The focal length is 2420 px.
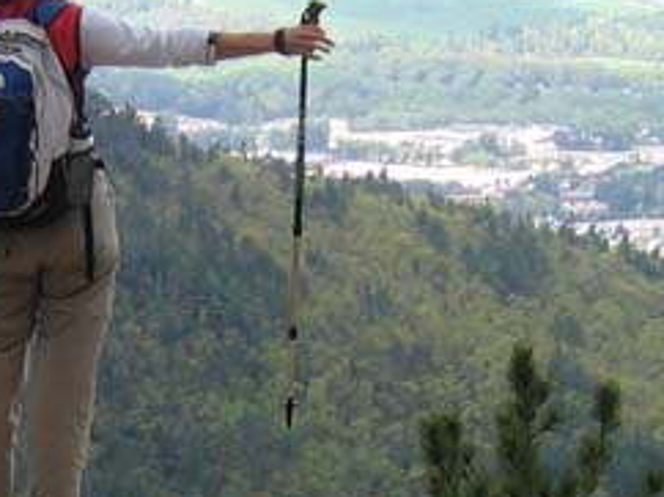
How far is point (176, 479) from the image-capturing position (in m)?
52.2

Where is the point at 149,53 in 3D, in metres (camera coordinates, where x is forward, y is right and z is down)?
(8.00, -0.60, -0.64)

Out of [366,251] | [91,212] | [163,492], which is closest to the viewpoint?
[91,212]

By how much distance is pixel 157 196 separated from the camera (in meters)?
70.3

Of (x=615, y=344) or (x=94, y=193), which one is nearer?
(x=94, y=193)

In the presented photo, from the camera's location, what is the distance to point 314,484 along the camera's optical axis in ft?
172

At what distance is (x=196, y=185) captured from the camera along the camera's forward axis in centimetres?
7179

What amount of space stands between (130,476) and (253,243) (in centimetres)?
1912

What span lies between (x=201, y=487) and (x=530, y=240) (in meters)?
23.2

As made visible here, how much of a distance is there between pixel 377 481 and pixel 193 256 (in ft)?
46.4

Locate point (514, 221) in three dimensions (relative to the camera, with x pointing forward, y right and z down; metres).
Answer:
(78.42, 5.92, -0.89)

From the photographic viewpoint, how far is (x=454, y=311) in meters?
67.1

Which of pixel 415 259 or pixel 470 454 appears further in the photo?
pixel 415 259

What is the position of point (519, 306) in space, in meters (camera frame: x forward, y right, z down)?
(68.78, 5.34, 1.64)

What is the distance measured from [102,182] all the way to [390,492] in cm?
4301

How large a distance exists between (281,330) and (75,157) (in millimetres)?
56359

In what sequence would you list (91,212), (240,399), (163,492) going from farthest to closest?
(240,399)
(163,492)
(91,212)

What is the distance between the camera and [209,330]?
6237 centimetres

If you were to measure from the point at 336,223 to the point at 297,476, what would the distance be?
18.8 metres

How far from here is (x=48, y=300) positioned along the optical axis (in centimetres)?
842

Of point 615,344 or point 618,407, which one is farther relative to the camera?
point 615,344

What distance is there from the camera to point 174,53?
314 inches

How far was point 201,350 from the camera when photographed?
6099 centimetres
